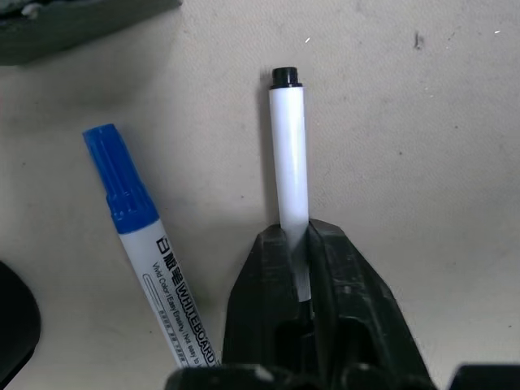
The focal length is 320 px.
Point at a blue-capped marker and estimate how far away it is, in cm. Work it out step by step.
Location: (147, 244)
Opposite edges: (129, 257), (169, 239)
Apparent span = √((169 - 129)² + (257 - 239)²) = 44 px
Physical span ≈ 1.3 cm
Distance from the camera = focal length · physical span / apparent span = 320 · 1.3 / 44 = 9.5 cm
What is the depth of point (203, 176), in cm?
9.9
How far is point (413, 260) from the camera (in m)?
0.11
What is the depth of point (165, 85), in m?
0.09
